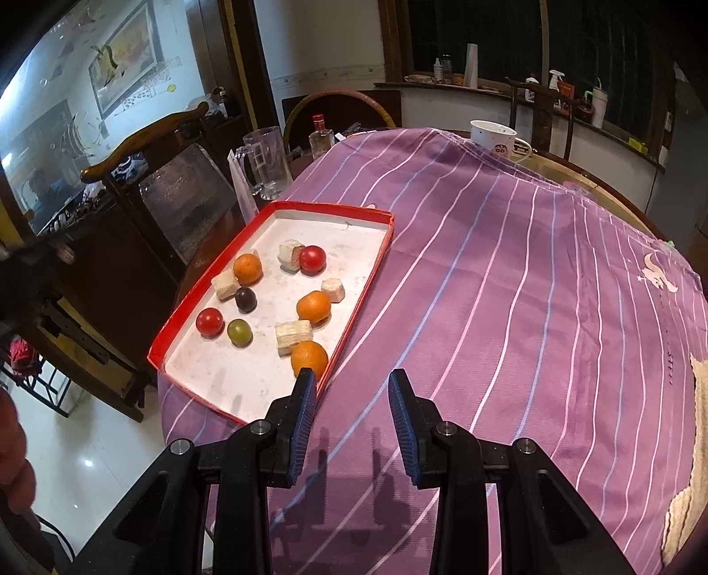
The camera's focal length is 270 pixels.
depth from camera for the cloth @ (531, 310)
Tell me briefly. The depth is 25.7 cm.
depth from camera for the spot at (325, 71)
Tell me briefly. The depth is 122.1 cm.
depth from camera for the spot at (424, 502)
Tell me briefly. The depth is 16.2 cm.
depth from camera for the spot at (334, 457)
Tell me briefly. The depth is 19.5 cm.
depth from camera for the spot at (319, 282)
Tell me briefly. The depth is 31.5 cm.
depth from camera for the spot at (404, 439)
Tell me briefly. The depth is 8.6 cm.
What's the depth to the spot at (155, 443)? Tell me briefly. 91.0 cm.
